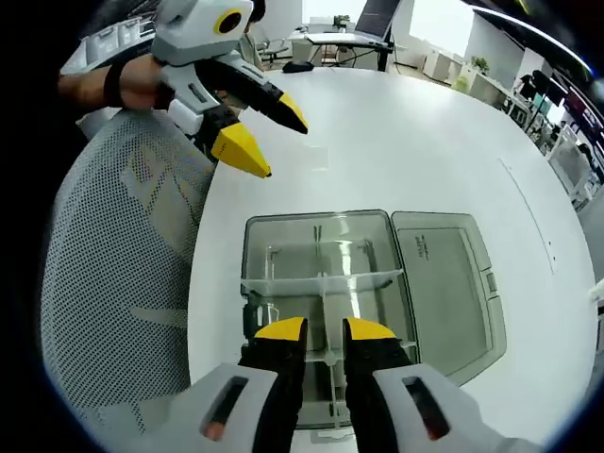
- Would you say the point at x=163, y=215 or the point at x=415, y=284 is farther from the camera?
= point at x=163, y=215
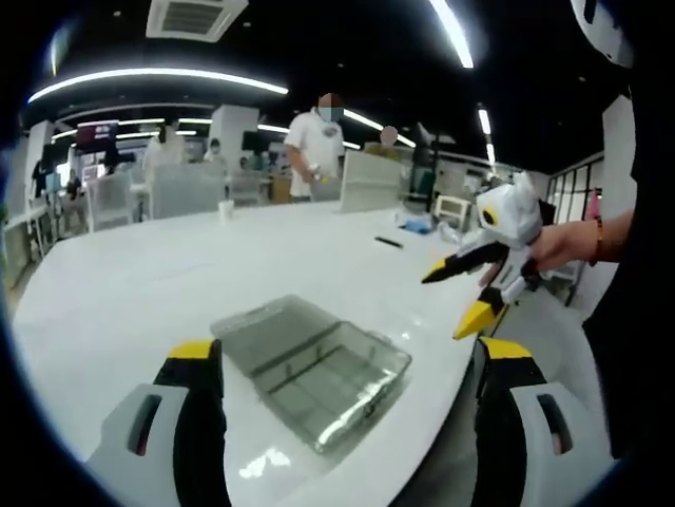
- Would you say the point at x=485, y=365 or the paper cup near x=224, y=209 is farther from the camera?
= paper cup near x=224, y=209
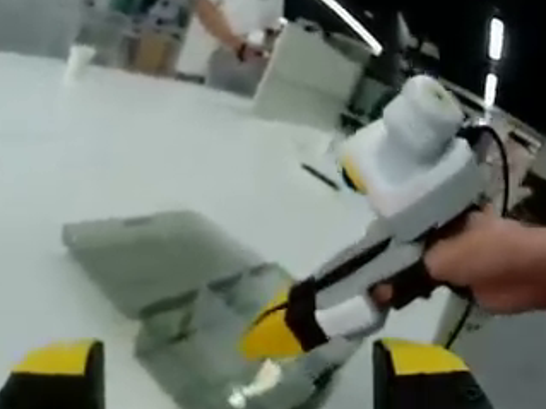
- Would you say the white cup near x=79, y=60 or the box near x=202, y=320 is farther from the camera?
= white cup
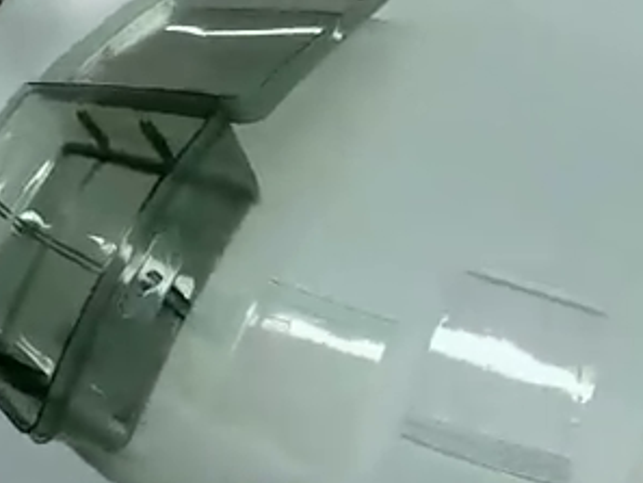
- Would you say the point at x=310, y=377 or the box near x=92, y=245 is farther from the camera?
= box near x=92, y=245
